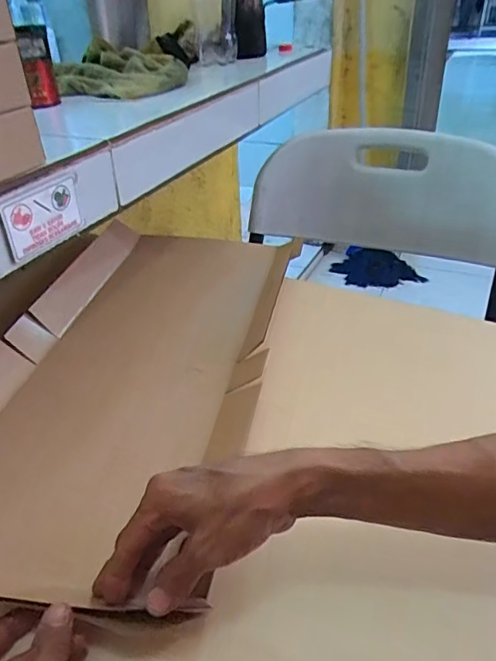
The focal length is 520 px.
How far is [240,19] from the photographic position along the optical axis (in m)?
1.02

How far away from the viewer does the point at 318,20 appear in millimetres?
1729

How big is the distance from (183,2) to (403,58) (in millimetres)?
1310

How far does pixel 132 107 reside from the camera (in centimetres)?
75.0

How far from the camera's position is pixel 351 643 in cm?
36.8

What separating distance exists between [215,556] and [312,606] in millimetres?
110

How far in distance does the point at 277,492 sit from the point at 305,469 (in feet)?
0.07

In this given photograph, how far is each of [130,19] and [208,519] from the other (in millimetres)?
862

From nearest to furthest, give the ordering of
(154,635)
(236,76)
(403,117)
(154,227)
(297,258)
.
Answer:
(154,635), (297,258), (236,76), (154,227), (403,117)

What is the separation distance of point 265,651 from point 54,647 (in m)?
0.14

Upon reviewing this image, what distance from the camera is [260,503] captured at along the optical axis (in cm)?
31.7

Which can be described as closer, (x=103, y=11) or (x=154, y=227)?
(x=103, y=11)

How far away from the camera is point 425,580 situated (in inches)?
15.74

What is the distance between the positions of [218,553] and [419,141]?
2.716 feet

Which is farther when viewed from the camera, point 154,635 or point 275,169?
point 275,169

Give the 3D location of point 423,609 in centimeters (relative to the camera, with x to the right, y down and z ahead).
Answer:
(12.6, 20.1, 38.4)

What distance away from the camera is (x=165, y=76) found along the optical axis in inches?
30.81

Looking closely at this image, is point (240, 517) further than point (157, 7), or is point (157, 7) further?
point (157, 7)

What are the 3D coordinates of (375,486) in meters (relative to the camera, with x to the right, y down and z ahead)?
(0.080, 0.098, 0.335)

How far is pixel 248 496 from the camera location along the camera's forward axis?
31.5 centimetres

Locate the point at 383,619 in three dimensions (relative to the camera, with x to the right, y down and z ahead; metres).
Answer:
(0.097, 0.206, 0.380)

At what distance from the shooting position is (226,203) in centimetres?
138.1

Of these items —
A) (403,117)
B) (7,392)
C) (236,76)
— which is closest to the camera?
(7,392)
